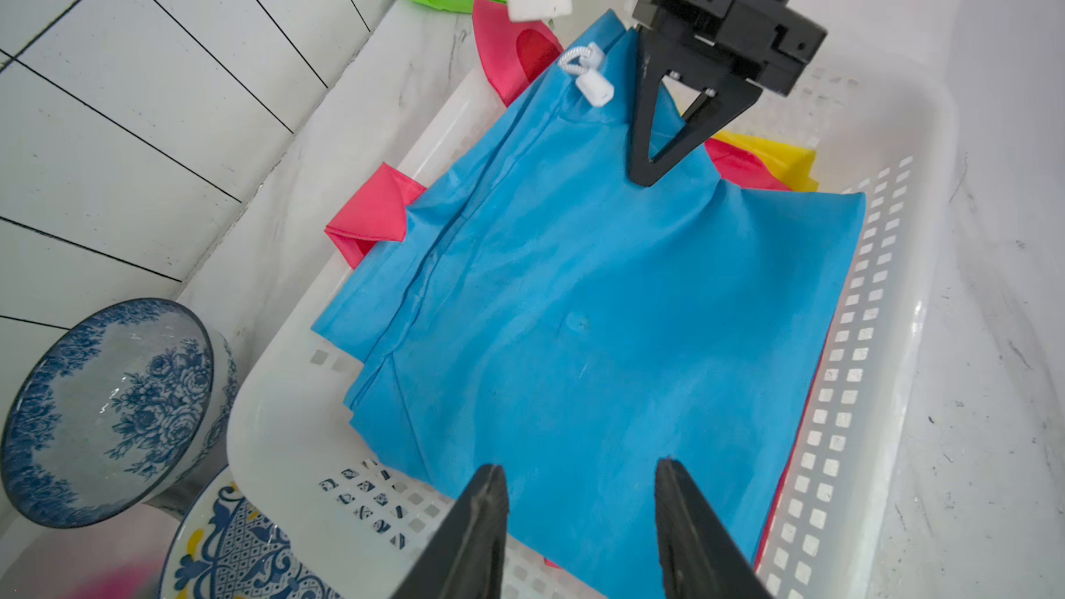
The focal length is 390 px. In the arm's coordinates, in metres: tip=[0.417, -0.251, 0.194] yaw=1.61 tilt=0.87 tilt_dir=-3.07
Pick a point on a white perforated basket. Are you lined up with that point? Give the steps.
White perforated basket: pixel (866, 108)
Spot straight below the gripper: (572, 452)
Offset right in the image ~ 0.198 m
Offset up in the image ~ 0.193 m
Image right, in the arm's axes = (cos(yaw), sin(yaw)) = (cos(1.61), sin(1.61)) = (-0.039, 0.999)
Image up, in the arm's axes = (-sin(yaw), cos(yaw)) = (-0.999, -0.039)
Move = offset right * image right + offset up * image up = 0.198 * (-0.039, 0.999) + 0.193 * (-0.999, -0.039) = (-0.201, 0.190) m
Target = tip + move = (0.417, -0.251) + (-0.201, 0.190) = (0.216, -0.061) m
Distance to move = sqrt((-0.201)**2 + 0.190**2) = 0.277 m
Lined up (within 0.02 m)? 0.277 >= 0.02, so no
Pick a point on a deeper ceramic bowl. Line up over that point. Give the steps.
Deeper ceramic bowl: pixel (119, 411)
Spot straight below the gripper: (572, 452)
Offset right in the image ~ -0.307 m
Offset up in the image ~ 0.021 m
Image right, in the arm's axes = (cos(yaw), sin(yaw)) = (cos(1.61), sin(1.61)) = (-0.039, 0.999)
Image up, in the arm's axes = (-sin(yaw), cos(yaw)) = (-0.999, -0.039)
Move = offset right * image right + offset up * image up = -0.307 * (-0.039, 0.999) + 0.021 * (-0.999, -0.039) = (-0.009, -0.308) m
Target = tip + move = (0.417, -0.251) + (-0.009, -0.308) = (0.408, -0.559) m
Distance to move = sqrt((-0.009)**2 + (-0.308)**2) = 0.308 m
Lined up already (within 0.02 m)? 0.308 >= 0.02, so no
